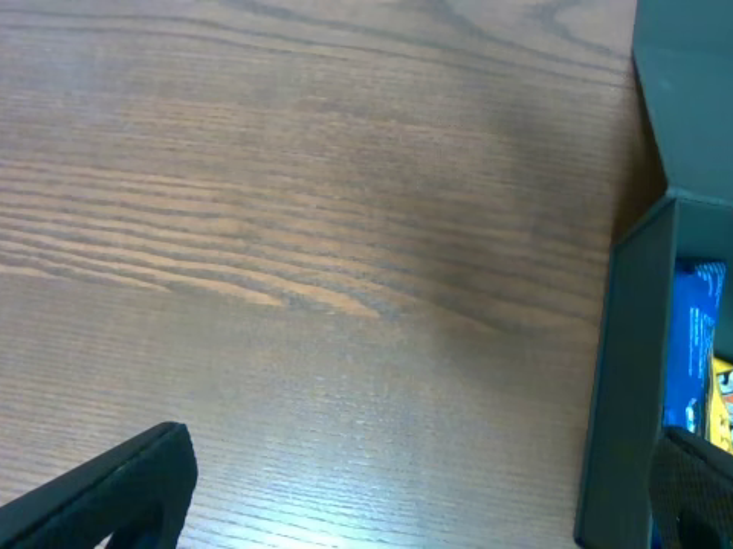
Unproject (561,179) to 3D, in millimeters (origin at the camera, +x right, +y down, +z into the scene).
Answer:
(134, -66, 328)

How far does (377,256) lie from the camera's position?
1.068 feet

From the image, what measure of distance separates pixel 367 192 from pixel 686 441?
0.279 meters

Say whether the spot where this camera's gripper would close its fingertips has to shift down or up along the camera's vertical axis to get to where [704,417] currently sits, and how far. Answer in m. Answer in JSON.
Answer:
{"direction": "down", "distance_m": 0.038}

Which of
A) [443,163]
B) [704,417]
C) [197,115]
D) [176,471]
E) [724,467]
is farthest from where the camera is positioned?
[197,115]

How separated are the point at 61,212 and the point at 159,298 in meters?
0.098

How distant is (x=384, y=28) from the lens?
379 millimetres

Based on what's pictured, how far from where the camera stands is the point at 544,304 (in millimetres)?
305

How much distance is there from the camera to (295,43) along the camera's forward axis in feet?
1.257

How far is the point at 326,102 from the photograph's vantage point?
14.36 inches

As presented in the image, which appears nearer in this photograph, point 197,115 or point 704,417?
point 704,417

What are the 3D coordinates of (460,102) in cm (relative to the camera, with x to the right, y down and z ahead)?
(6.8, -12.4, 35.3)

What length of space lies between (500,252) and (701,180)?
0.121 metres

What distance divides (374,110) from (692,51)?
0.798 feet

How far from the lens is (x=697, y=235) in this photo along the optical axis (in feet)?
0.865

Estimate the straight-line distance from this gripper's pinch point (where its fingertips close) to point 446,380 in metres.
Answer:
0.209

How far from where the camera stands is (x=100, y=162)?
0.368 m

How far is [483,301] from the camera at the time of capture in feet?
1.015

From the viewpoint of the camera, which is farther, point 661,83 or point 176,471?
point 661,83

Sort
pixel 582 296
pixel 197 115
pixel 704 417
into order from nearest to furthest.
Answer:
1. pixel 704 417
2. pixel 582 296
3. pixel 197 115

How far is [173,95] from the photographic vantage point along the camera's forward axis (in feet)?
1.244

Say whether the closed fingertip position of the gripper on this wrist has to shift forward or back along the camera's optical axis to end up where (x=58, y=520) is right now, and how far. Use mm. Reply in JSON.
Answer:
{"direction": "back", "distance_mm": 29}

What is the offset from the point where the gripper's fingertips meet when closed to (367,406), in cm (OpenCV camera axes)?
(-0.8, 4.5, 20.4)

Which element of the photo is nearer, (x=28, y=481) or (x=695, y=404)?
(x=695, y=404)

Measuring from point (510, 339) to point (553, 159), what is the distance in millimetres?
131

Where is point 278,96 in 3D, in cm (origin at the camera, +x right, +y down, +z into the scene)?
(-6.3, -13.0, 37.0)

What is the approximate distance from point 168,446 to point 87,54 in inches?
15.97
